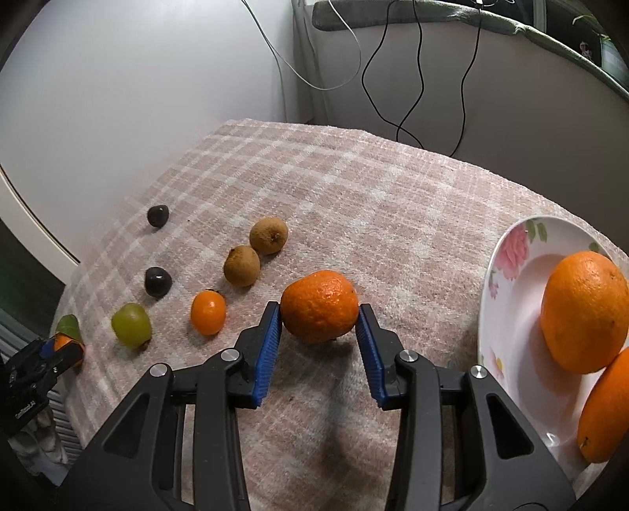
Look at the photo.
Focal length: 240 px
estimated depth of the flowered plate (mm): 109
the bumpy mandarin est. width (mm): 38
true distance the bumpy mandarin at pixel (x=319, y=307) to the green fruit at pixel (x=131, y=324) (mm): 136
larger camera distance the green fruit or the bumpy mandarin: green fruit
